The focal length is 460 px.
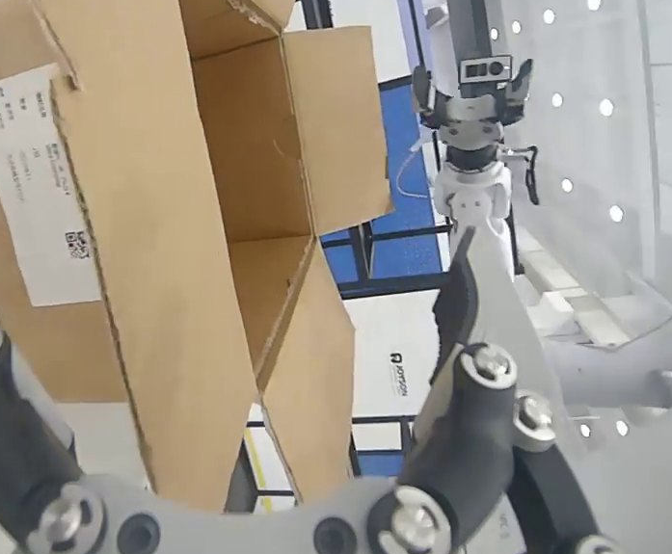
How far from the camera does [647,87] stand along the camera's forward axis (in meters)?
4.87

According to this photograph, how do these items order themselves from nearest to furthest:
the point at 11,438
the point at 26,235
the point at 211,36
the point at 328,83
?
the point at 11,438
the point at 26,235
the point at 211,36
the point at 328,83

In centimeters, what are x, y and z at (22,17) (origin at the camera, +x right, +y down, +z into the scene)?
(-13.8, -11.5, 16.9)

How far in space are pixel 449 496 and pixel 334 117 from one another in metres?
0.48

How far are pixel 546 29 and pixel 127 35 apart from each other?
703.6cm

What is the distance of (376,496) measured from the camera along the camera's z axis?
6.9cm

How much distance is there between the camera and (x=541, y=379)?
3.83 inches

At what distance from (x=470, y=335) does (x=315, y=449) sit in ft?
0.76

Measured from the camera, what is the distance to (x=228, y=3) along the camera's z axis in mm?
304

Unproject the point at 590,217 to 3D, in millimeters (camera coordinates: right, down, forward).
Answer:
(3015, -734, 6086)

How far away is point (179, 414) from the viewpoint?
0.499ft

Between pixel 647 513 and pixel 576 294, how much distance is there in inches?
223.90

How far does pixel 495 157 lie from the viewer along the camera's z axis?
0.65 meters

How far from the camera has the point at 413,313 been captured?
3.57 metres

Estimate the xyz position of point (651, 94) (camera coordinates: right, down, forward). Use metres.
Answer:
(3.123, -1.806, 4.915)

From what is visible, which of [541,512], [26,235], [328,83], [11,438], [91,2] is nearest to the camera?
[11,438]

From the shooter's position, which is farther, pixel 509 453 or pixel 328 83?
pixel 328 83

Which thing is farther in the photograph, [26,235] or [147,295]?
[26,235]

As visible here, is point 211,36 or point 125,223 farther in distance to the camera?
point 211,36

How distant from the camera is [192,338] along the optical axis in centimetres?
16.4

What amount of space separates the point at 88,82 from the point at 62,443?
88mm

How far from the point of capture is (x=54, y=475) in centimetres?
6.3

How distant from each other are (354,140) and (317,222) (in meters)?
0.11
